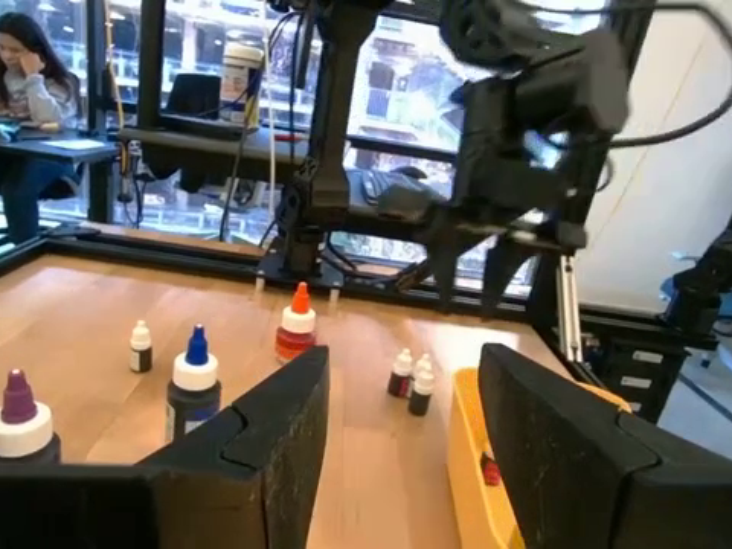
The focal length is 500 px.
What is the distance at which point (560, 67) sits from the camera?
404mm

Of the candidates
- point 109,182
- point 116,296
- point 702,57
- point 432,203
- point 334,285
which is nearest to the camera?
point 432,203

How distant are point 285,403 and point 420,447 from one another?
1.276 ft

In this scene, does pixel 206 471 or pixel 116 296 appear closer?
pixel 206 471

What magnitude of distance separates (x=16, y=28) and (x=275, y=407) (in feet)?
9.096

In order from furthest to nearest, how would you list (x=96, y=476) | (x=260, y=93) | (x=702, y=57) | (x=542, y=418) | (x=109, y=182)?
(x=702, y=57) > (x=109, y=182) > (x=260, y=93) > (x=542, y=418) > (x=96, y=476)

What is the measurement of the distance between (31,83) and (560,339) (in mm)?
2609

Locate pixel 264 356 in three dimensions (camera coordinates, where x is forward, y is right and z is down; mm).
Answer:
(535, -111, 89)

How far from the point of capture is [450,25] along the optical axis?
18.38 inches

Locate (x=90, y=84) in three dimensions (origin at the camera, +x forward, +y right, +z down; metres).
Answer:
(3.056, -1.748, -1.206)

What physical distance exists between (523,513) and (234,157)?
40.24 inches

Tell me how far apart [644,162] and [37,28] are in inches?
129.30

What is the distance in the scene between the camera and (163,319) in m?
0.572

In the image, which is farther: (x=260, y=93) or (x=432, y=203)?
(x=260, y=93)

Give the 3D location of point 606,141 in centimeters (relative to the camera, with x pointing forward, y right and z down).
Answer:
(41.3, 19.7, -10.9)

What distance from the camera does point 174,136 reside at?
1.038 m

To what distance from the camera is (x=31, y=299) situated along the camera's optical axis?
558 millimetres

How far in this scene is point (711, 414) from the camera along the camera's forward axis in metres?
2.278

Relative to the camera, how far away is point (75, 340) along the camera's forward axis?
494mm

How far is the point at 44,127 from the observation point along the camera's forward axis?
213.6 centimetres

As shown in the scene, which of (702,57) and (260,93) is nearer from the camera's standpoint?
(260,93)

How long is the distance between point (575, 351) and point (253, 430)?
2.201ft

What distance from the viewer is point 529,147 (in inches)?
16.95
